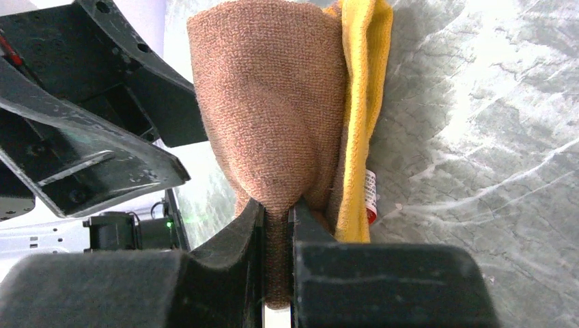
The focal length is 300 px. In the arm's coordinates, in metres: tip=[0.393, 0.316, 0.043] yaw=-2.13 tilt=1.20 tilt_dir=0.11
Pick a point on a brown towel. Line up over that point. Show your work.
Brown towel: pixel (270, 72)
Where the gripper would land: (335, 194)
Gap right in the picture ≈ 0.023 m (measured in the arm's xy plane; from this camera angle, the point appears left of the landing spot)
Gap up in the picture ≈ 0.056 m
Picture right, in the arm's axes = (cos(yaw), sin(yaw)) = (cos(-2.13), sin(-2.13)) = (-0.531, -0.848)
Picture up, in the arm's axes = (-sin(yaw), cos(yaw)) = (0.848, -0.531)
Move = gap right × picture right + gap up × picture up = 0.023 × (-0.531, -0.848) + 0.056 × (0.848, -0.531) = (0.035, -0.049) m
Goal = tip + move = (0.393, 0.316) + (0.035, -0.049) = (0.428, 0.267) m
Length of the move = √(0.035² + (-0.049)²) = 0.060 m
Lined up before the move (within 0.02 m)? 0.060 ≥ 0.02, so no
